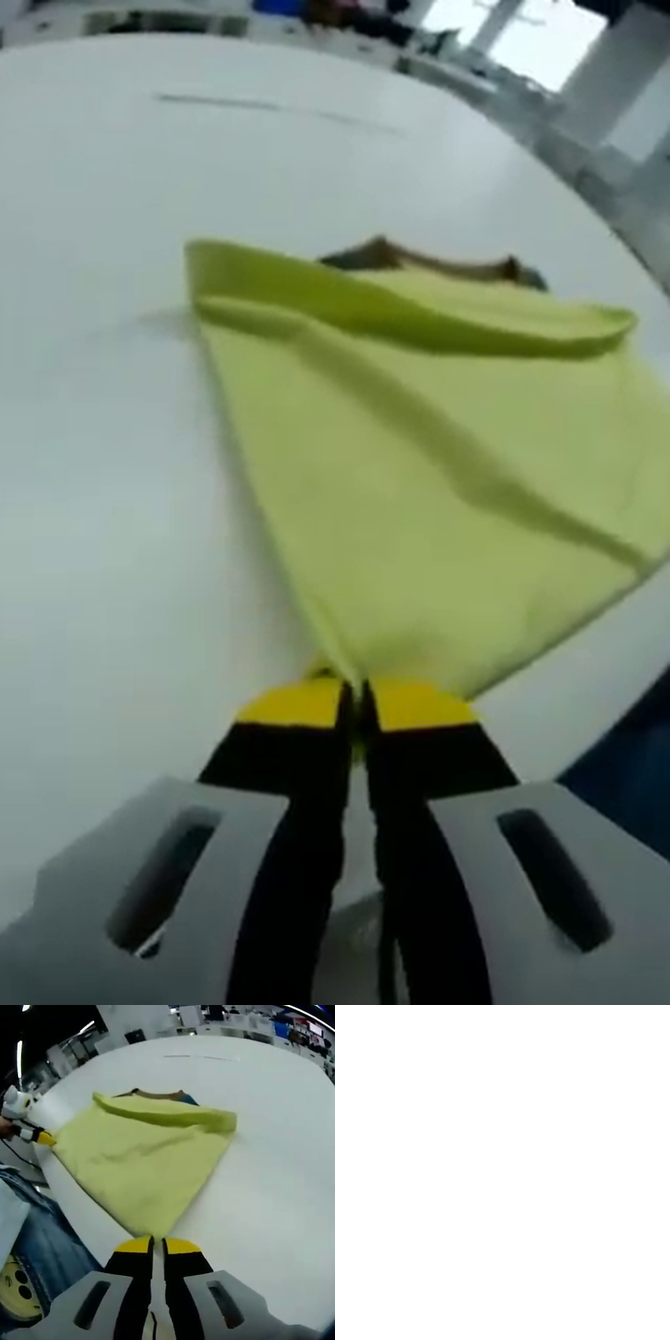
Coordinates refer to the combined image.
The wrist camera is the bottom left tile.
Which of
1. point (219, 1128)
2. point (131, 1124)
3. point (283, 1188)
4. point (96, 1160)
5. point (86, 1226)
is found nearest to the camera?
point (283, 1188)

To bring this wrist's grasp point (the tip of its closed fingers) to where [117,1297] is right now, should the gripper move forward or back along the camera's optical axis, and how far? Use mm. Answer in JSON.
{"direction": "back", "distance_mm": 85}

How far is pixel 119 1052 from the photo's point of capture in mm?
903

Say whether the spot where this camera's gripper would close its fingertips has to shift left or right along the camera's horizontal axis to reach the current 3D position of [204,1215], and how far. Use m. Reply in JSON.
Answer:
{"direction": "right", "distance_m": 0.034}

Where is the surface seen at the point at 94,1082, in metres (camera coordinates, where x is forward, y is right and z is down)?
(0.505, -0.314, -0.401)

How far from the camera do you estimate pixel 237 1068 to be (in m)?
0.295

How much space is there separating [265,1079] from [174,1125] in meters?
0.284

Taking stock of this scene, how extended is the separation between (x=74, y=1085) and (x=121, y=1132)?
0.781 m

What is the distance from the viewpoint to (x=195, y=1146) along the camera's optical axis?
0.605ft

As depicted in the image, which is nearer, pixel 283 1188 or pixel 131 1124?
pixel 283 1188

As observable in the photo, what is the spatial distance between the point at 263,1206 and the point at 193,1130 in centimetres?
13.3

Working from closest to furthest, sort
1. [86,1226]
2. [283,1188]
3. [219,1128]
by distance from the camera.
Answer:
[283,1188] < [86,1226] < [219,1128]

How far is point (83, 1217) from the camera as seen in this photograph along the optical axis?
0.170 m

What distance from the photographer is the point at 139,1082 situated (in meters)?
0.351

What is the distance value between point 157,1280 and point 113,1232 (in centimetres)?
7.3

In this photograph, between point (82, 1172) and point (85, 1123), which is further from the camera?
point (85, 1123)

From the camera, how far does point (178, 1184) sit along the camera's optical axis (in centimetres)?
16.0

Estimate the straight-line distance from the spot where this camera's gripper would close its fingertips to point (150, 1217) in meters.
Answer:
0.030

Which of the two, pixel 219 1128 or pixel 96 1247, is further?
pixel 219 1128

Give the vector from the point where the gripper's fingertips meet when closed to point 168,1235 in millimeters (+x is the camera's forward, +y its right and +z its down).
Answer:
(9, -2, 6)

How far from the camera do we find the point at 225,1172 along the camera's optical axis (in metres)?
0.159

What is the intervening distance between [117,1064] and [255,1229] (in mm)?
859

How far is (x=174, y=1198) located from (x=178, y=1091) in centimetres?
21.8

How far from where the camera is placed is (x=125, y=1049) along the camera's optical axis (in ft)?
2.956

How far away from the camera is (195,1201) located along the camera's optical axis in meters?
0.149

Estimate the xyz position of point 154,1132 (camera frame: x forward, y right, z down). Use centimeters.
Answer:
(21.3, -2.0, -5.8)

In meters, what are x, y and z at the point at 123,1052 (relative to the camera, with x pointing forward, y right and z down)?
(0.827, -0.324, -0.938)
